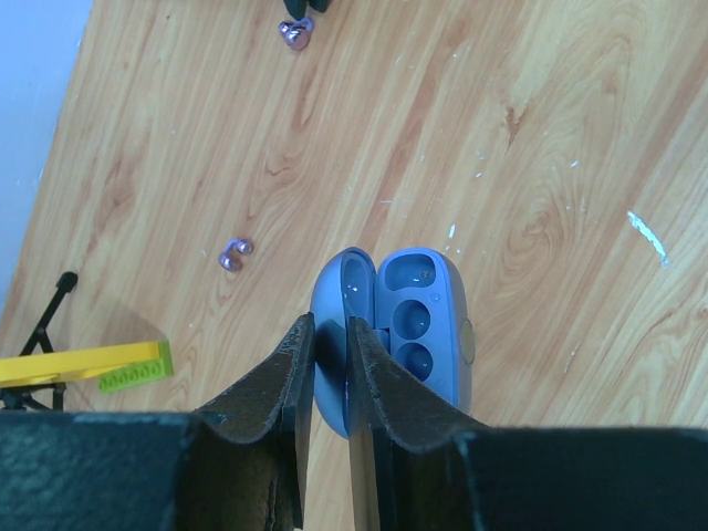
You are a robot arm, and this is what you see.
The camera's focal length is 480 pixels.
Which one's further back, the spot at pixel (37, 260) or the spot at pixel (391, 94)? spot at pixel (37, 260)
Give me the range from the camera to the spot at pixel (448, 183). Answer in centimetres. 31.1
Compute the depth of the spot at pixel (509, 134) in camera coordinates. Answer in centimetres. 29.5
Give me the depth of the spot at pixel (239, 330). Answer in centimetres. 38.7
How far does the spot at pixel (322, 385) lie from the point of view of this shot (centimetres)? 14.1
distance camera the spot at pixel (34, 190)
Answer in centimetres. 55.4
